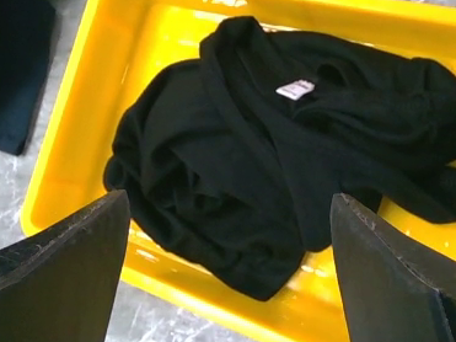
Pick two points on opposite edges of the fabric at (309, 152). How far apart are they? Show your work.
Physical size ≈ 23.8 cm
Opposite edges: (182, 256), (424, 59)
Size in the image = √((424 - 182)² + (256 - 59)²) = 312 px
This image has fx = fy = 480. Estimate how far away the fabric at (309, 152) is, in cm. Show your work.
Distance from the camera = focal length · physical size / size in the image = 480 · 23.8 / 312 = 36.6 cm
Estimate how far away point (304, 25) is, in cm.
38.9
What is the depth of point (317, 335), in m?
0.332
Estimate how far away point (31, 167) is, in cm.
48.6
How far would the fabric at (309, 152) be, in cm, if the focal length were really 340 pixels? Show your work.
Distance from the camera = focal length · physical size / size in the image = 340 · 23.8 / 312 = 25.9 cm
